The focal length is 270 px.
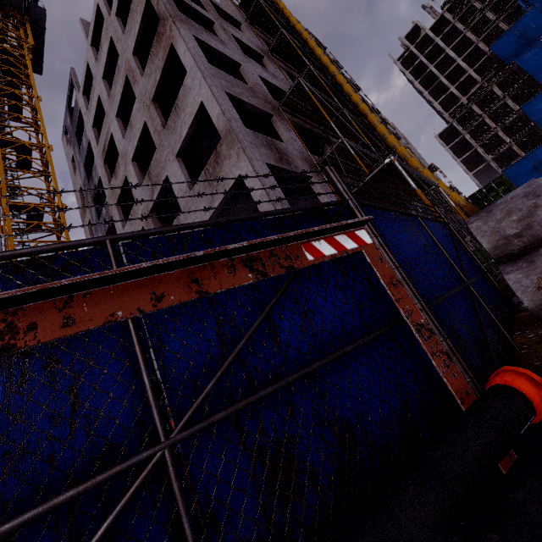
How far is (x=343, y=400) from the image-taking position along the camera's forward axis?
1658 millimetres

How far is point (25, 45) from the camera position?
21.1 metres

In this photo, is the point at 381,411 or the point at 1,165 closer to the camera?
the point at 381,411

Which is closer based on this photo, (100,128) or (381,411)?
(381,411)

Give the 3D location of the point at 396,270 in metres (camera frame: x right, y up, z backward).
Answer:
(1.03, 0.00, -2.23)

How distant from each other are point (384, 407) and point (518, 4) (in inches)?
3569

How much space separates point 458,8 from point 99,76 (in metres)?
85.9

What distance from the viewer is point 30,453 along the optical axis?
3.57ft

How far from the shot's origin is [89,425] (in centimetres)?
121

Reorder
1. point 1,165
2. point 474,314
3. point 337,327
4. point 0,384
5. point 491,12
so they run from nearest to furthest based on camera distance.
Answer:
1. point 0,384
2. point 337,327
3. point 474,314
4. point 1,165
5. point 491,12

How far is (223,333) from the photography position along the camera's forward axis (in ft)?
5.17

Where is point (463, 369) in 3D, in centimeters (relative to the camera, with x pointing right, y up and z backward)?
(139, -71, -196)

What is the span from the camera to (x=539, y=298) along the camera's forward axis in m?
3.99

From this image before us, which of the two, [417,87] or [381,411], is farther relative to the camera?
[417,87]

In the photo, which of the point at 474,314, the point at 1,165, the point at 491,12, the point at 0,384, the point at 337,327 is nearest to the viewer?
the point at 0,384

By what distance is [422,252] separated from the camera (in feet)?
10.6

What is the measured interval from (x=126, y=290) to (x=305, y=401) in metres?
1.14

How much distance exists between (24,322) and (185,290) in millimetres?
593

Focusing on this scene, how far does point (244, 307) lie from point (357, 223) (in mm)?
944

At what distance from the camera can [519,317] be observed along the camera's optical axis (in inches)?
173

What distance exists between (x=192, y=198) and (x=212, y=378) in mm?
11562

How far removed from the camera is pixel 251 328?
1.59 m

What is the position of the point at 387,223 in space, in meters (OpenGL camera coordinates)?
(1.29, 0.52, -3.00)
